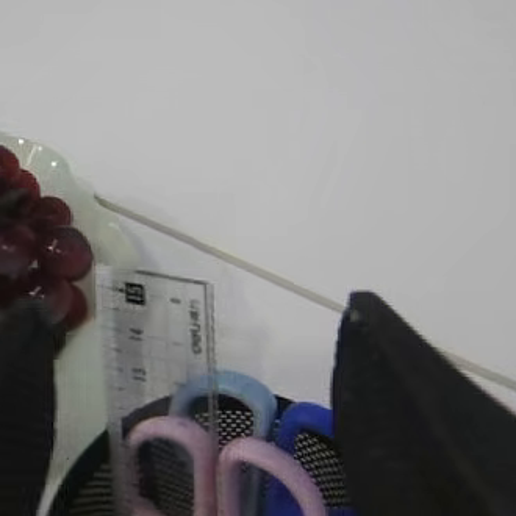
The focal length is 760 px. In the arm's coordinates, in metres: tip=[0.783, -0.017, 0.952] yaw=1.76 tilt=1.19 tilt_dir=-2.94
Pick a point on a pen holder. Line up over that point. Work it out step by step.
Pen holder: at (93, 504)
Going straight down, the gripper lands at: (194, 497)
Gap right in the image ≈ -0.024 m
Gap up in the image ≈ 0.002 m
Image right, in the arm's axes = (cos(yaw), sin(yaw)) = (cos(1.76), sin(1.76)) = (-0.188, 0.982)
Image up, in the arm's axes = (-sin(yaw), cos(yaw)) = (-0.982, -0.188)
Move = gap right * image right + gap up * image up = -0.024 * (-0.188, 0.982) + 0.002 * (-0.982, -0.188) = (0.003, -0.024) m
New position = tip + move = (0.783, -0.017) + (0.003, -0.024) = (0.786, -0.041) m
Length of the move = sqrt(0.003^2 + (-0.024)^2) = 0.024 m
Already lined up (within 0.02 m)? 0.024 >= 0.02, so no
